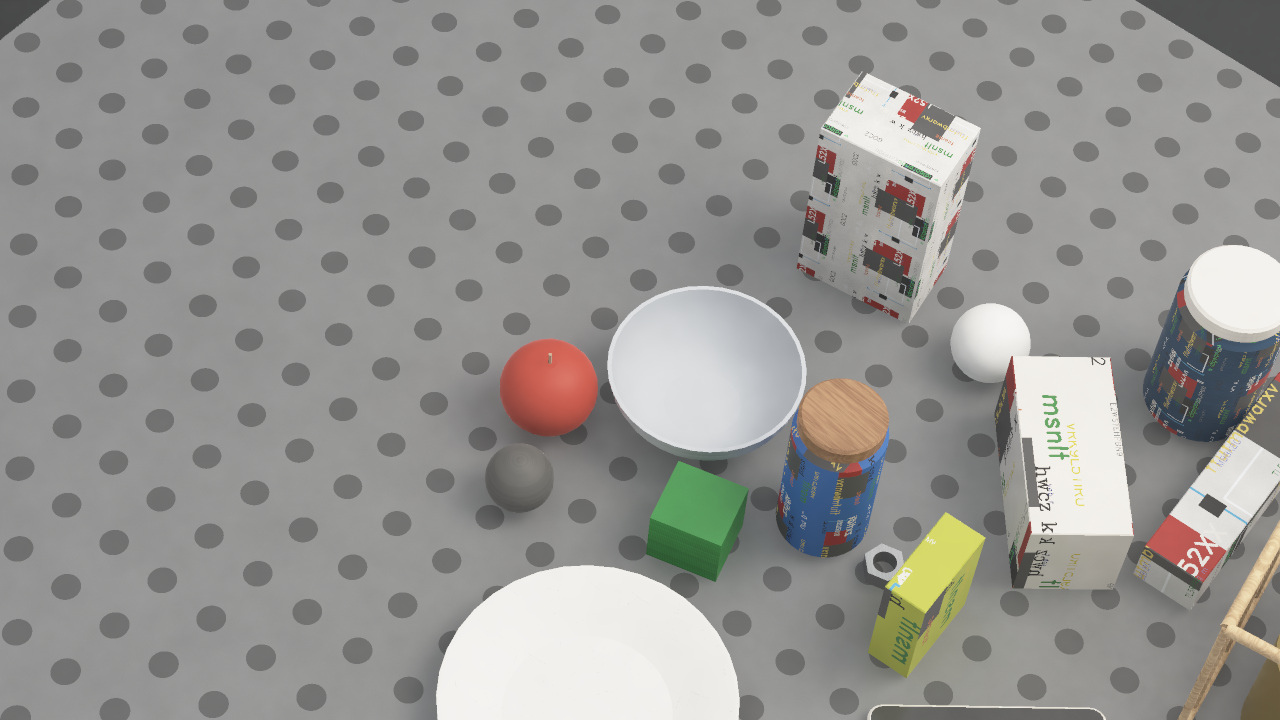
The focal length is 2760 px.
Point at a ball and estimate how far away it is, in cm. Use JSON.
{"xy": [989, 341], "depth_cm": 193.9}
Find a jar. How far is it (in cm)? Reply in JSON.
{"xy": [832, 467], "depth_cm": 179.4}
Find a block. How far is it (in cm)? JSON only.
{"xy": [696, 521], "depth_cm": 184.8}
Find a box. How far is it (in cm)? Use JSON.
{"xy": [886, 196], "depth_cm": 190.8}
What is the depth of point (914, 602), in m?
1.77
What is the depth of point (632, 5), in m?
2.16
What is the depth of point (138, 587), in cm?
185.3
